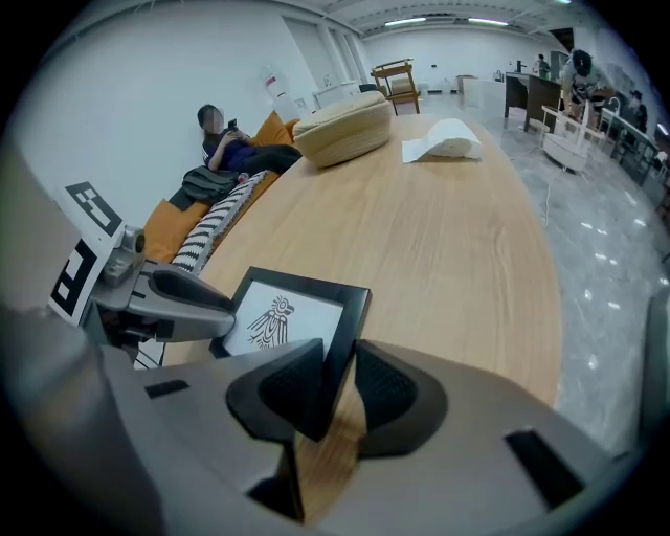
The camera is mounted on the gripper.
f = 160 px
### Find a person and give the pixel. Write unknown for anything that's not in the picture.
(226,146)

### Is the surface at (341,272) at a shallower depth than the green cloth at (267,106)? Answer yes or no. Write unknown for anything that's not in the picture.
unknown

